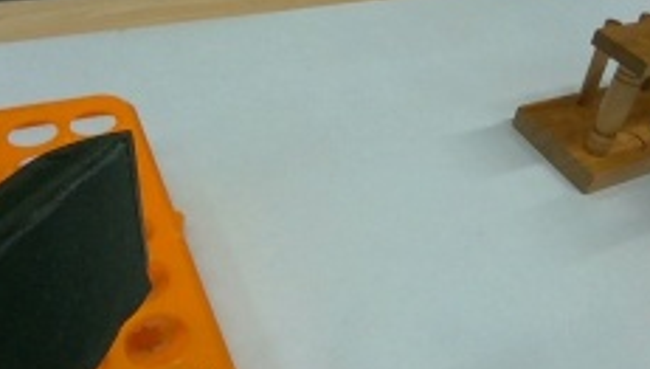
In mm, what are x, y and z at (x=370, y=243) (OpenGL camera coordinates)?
(22, -27, -290)

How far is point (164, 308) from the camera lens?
199 millimetres

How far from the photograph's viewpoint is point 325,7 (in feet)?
1.530

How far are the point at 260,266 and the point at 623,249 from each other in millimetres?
180

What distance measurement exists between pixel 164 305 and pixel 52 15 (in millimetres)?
335

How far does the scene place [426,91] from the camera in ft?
1.278

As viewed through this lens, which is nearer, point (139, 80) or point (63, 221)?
point (63, 221)

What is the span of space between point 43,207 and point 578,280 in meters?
0.262

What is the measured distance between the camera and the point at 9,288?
0.219 feet

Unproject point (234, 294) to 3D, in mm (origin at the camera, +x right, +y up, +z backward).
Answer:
(-37, -45, -265)

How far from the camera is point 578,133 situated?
344mm

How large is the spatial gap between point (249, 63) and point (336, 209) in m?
0.139

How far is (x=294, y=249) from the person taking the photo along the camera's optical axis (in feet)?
0.935

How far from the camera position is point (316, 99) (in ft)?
1.221

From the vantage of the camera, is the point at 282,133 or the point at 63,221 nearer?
the point at 63,221

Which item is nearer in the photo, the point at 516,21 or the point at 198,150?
the point at 198,150

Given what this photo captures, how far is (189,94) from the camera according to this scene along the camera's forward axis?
36.6 centimetres
